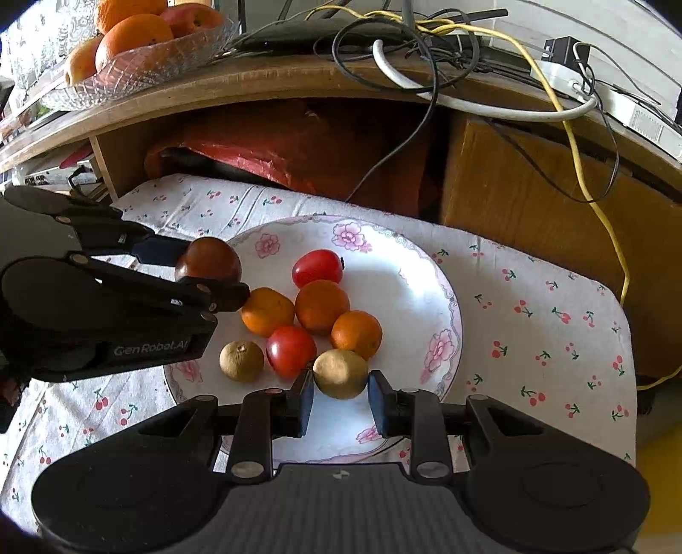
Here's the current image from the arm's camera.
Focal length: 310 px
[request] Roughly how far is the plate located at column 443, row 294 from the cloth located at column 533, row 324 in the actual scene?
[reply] 0.084m
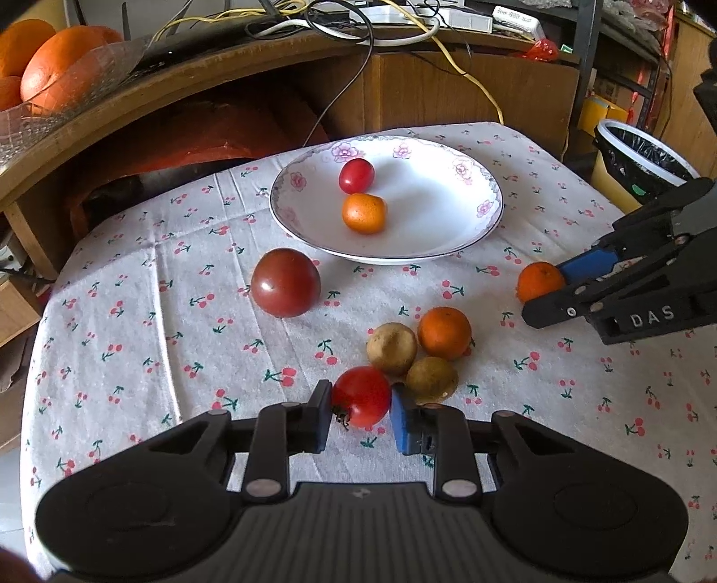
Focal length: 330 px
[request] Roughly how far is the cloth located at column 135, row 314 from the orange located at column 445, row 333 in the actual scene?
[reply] 0.216m
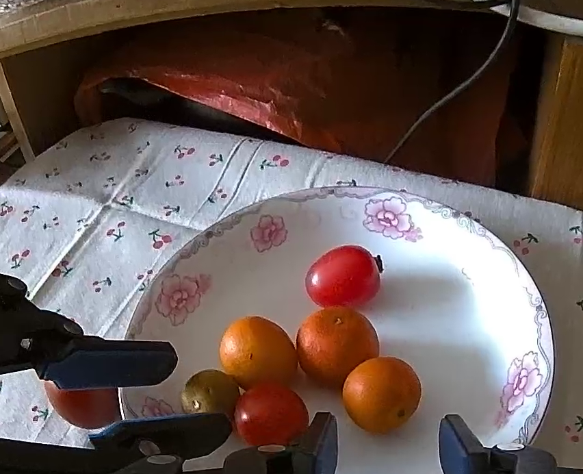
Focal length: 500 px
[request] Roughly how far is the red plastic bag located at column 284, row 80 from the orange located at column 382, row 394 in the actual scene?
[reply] 0.242m
